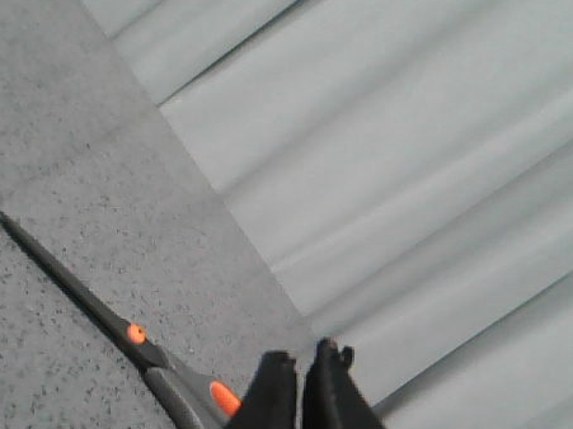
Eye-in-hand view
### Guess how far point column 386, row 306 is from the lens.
66.3 cm

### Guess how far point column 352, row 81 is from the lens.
59.5 cm

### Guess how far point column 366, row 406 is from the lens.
9.2 cm

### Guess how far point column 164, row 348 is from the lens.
31.3 cm

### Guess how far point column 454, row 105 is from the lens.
61.1 cm

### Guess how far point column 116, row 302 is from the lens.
31.4 cm

